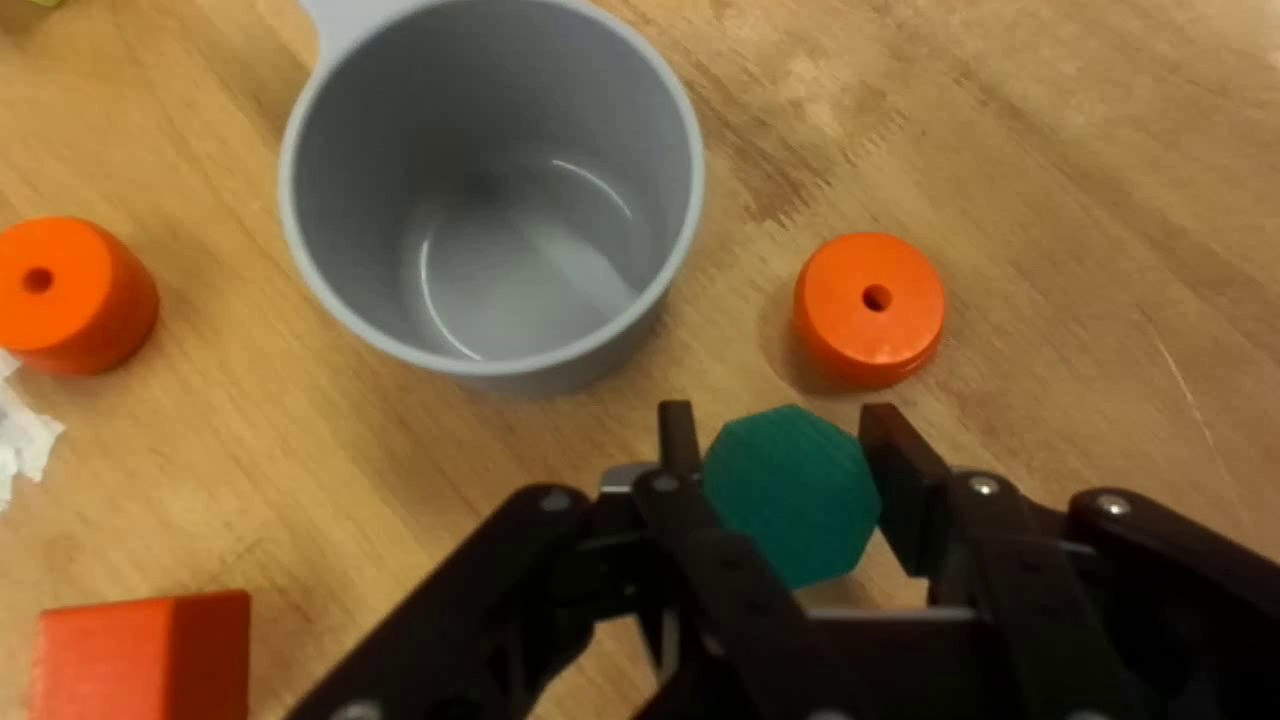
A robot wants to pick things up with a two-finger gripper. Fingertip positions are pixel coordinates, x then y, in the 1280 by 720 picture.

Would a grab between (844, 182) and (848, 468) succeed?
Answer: Yes

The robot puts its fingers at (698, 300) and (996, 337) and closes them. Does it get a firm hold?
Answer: No

